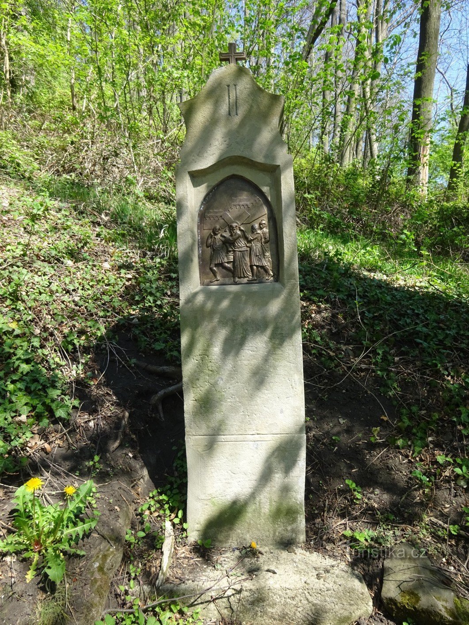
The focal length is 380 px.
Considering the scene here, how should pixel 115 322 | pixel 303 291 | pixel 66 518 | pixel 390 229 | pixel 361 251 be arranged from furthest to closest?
pixel 390 229 > pixel 361 251 > pixel 303 291 > pixel 115 322 > pixel 66 518

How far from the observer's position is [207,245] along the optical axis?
8.64ft

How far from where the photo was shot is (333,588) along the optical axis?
7.93ft

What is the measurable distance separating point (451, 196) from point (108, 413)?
8537mm

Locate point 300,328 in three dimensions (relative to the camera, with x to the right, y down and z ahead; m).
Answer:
(0.45, 0.11, 2.62)

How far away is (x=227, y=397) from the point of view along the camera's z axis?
106 inches

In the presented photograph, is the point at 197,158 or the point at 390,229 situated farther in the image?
the point at 390,229

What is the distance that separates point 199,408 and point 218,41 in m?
7.08

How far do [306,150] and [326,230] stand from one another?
2.26 meters

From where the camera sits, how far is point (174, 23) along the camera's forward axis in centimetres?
794

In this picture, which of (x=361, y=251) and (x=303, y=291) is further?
(x=361, y=251)

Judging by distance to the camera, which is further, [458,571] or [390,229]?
[390,229]

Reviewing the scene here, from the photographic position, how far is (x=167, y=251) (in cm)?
526

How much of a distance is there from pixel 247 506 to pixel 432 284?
13.3 ft

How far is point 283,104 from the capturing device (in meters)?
2.56

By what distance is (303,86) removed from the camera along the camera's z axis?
675 centimetres

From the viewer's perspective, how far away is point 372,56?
20.5ft

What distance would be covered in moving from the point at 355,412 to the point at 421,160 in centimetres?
656

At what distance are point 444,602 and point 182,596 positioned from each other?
5.26 feet

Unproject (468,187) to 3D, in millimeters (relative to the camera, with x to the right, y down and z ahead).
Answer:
(5397, -2877, 8750)

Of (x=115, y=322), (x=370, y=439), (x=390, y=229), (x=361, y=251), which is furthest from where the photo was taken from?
(x=390, y=229)

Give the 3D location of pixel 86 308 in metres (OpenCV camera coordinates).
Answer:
(-1.56, -0.04, 4.01)

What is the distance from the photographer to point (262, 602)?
240 centimetres
